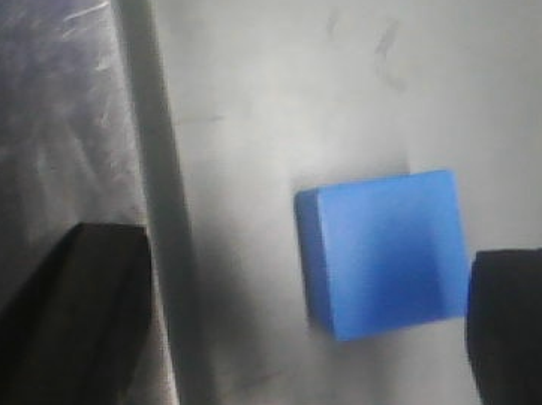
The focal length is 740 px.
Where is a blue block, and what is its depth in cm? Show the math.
Location: (381, 239)
Edges: (373, 179), (395, 327)
Apparent size = √((395 − 373)² + (327 − 179)²) = 150 px
True size ≈ 3.5 cm
Distance from the camera = focal length × true size ÷ apparent size = 740 × 3.5 ÷ 150 = 17.3 cm
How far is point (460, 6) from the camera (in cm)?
22.9
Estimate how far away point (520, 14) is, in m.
0.23
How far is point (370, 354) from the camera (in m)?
0.21
